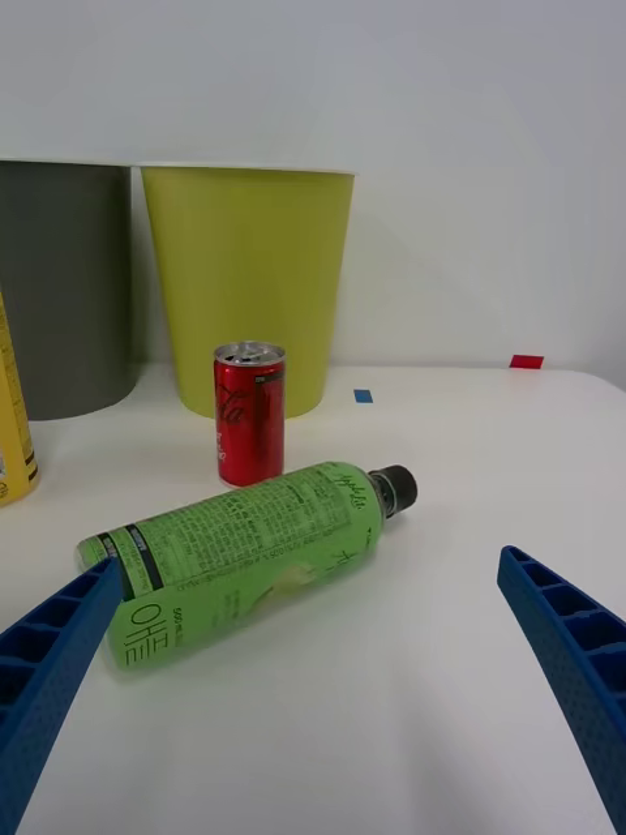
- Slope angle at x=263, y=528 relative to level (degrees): 36
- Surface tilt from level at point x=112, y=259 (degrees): 85
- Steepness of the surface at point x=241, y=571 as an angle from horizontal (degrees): 69
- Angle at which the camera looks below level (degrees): 25
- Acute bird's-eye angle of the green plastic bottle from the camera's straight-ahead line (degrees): 54
